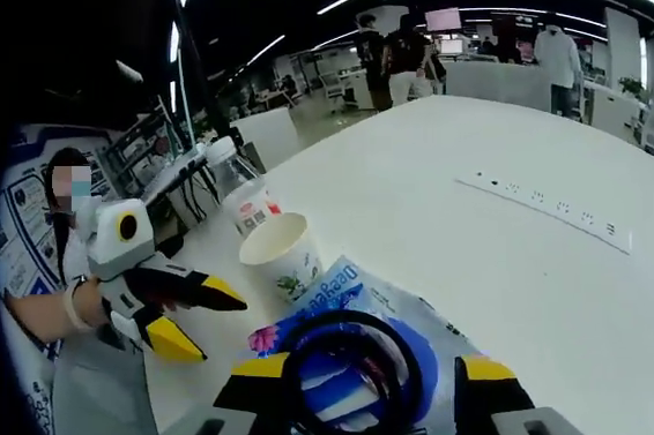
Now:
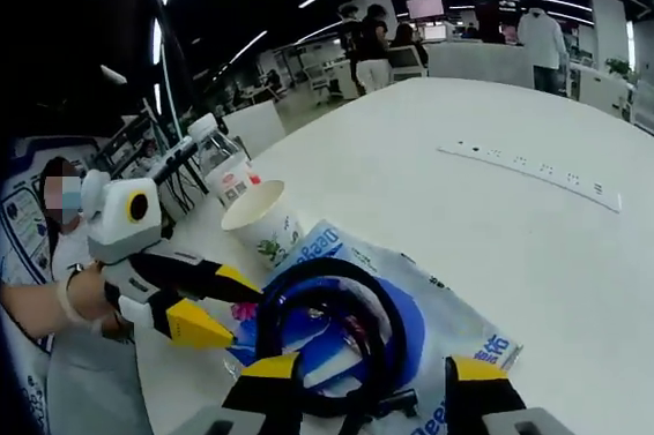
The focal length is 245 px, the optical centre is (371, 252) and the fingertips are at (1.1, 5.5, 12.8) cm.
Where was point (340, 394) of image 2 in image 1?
[358, 429]
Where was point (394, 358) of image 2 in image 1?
[410, 399]
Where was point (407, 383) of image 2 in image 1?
[420, 421]
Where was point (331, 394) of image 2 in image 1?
[349, 428]
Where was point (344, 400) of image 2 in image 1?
out of view
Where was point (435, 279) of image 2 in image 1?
[451, 326]
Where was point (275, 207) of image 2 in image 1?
[297, 245]
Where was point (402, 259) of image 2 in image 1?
[420, 303]
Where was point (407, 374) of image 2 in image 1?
[421, 413]
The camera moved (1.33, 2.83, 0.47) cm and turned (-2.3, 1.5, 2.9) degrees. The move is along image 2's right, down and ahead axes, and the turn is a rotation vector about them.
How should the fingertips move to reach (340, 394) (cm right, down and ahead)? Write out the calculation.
In image 1: (358, 429)
Lens distortion: too large to triangulate
Estimated depth ~ 15.0 cm
Right of the camera ~ -2.2 cm
Down from the camera ~ 10.0 cm
Offset = (right, down, depth) - fingertips = (-2.2, 10.0, 15.0) - (1.1, 5.5, 12.8) = (-3.3, 4.5, 2.2) cm
Would closing now pinch that exact spot? no
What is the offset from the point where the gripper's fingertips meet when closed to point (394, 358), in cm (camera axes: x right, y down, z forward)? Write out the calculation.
In image 1: (410, 399)
Lens distortion: too large to triangulate
Estimated depth ~ 14.7 cm
Right of the camera ~ 1.5 cm
Down from the camera ~ 6.9 cm
Offset = (right, down, depth) - fingertips = (1.5, 6.9, 14.7) - (1.1, 5.5, 12.8) = (0.4, 1.4, 1.9) cm
Would closing now pinch that exact spot? no
